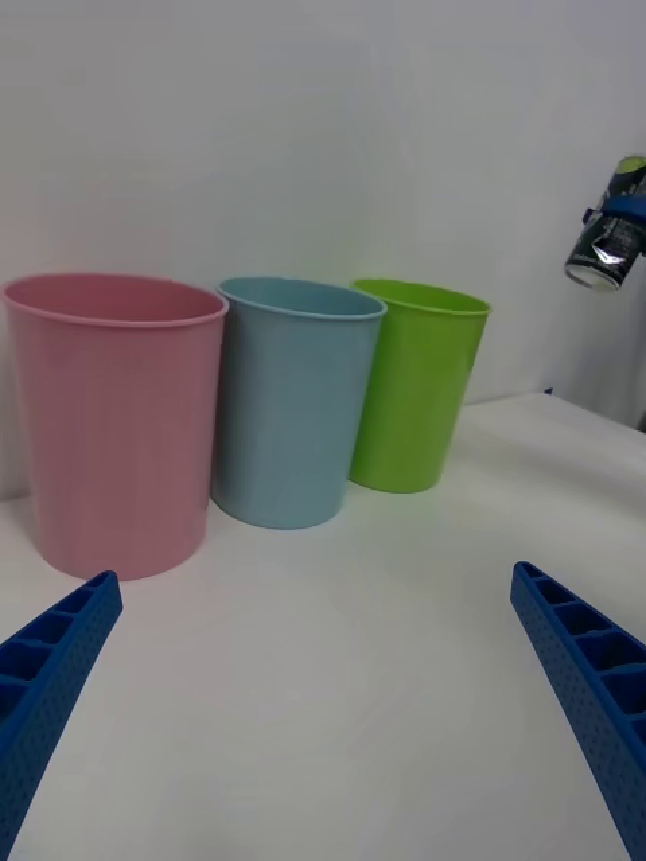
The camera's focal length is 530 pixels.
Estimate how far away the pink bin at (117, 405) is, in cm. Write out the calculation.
Actual size ≈ 14.3 cm
Opposite edges: (23, 427), (213, 427)
Apparent size = 213 - 23 = 190 px
Depth = focal length · actual size / apparent size = 530 · 14.3 / 190 = 39.9 cm
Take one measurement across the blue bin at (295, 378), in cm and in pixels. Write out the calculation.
Actual size ≈ 26.7 cm
Opposite edges: (270, 526), (305, 282)
Apparent size = √((305 - 270)² + (526 - 282)²) = 246 px
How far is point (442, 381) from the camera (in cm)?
57.3
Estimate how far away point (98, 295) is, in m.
0.474
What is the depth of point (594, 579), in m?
0.504
